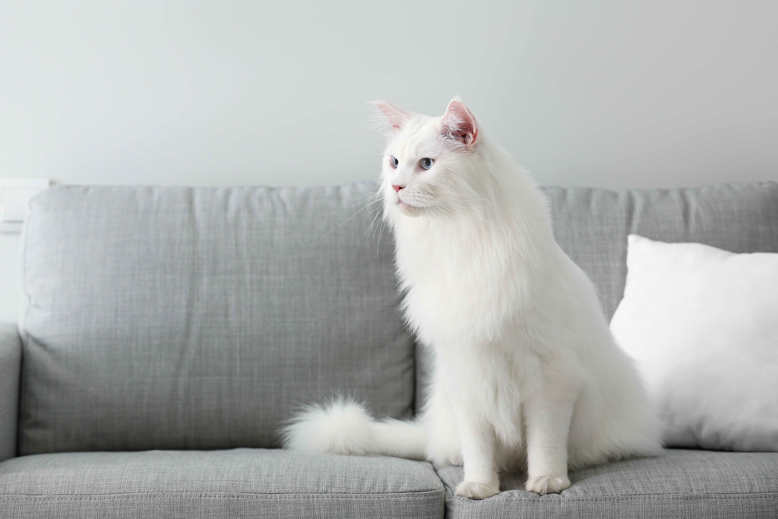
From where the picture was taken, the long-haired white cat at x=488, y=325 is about 100.8 cm away.
